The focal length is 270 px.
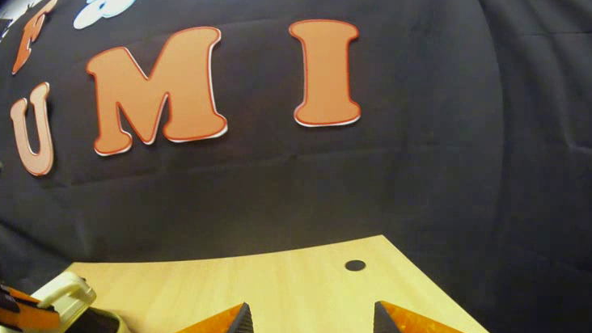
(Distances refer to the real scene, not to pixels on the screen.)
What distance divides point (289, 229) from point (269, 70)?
0.48 meters

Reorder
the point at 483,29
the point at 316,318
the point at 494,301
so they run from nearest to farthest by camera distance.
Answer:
the point at 316,318, the point at 483,29, the point at 494,301

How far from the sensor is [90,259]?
622 mm

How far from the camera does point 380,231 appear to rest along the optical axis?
762 millimetres

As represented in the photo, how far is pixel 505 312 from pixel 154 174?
1212mm

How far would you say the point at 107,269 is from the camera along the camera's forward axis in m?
0.62

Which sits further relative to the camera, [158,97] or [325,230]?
[325,230]

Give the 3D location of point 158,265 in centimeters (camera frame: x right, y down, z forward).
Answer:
(-42.3, 32.8, 66.0)

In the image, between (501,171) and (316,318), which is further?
(501,171)

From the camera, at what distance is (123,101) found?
1.694 ft

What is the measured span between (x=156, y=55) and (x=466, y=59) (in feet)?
2.67

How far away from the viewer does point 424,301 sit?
1.380ft

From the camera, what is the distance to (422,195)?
29.33 inches

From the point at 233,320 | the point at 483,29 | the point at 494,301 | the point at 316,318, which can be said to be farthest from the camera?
the point at 494,301

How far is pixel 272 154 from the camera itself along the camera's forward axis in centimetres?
63.1

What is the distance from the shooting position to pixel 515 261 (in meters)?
0.53

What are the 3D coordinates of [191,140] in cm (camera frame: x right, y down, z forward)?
(-24.7, -7.5, 58.2)

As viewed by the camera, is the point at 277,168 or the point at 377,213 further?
the point at 377,213

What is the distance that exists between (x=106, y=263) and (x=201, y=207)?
456 millimetres

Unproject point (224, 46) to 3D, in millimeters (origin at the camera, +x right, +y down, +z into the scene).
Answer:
(-165, -320, 530)

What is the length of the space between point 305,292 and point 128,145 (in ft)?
1.92

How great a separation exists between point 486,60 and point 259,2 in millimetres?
622

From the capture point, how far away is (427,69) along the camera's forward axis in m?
0.63
